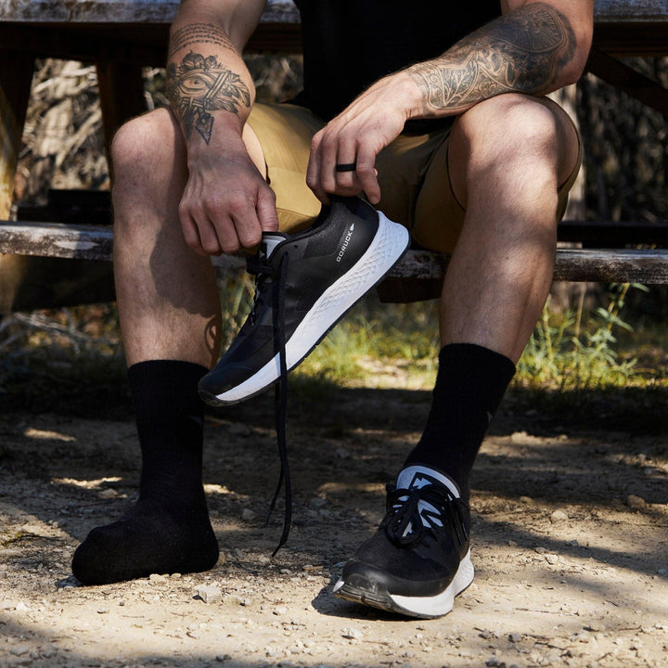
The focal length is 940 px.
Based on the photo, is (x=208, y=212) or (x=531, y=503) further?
(x=531, y=503)

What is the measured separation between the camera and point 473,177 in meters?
1.77

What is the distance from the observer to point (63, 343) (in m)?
4.71

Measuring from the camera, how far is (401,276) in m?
2.08

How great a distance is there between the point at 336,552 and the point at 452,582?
0.39 metres

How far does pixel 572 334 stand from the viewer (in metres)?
4.97

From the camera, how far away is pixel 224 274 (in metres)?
4.30

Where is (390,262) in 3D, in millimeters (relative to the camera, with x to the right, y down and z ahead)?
(106, -136, 1766)

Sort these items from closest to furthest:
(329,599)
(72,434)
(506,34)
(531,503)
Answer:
(329,599), (506,34), (531,503), (72,434)

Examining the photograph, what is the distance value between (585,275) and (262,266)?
819mm

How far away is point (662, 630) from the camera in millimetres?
1519

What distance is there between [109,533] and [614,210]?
5.38m

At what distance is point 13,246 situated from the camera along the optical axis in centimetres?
239

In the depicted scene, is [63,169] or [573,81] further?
[63,169]

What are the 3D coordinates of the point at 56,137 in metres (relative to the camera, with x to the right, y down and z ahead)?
(-1.51, -1.06, 5.07)

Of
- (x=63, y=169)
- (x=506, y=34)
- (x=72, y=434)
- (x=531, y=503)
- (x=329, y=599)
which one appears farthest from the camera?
(x=63, y=169)

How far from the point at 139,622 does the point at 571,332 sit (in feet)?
12.7

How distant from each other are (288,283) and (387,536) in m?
0.48

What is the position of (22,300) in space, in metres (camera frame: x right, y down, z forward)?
(-0.86, -0.09, 2.58)

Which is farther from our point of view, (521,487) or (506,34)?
(521,487)

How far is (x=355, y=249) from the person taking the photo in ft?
5.68

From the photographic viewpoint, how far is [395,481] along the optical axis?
171 cm

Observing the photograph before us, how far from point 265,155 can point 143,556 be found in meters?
0.92
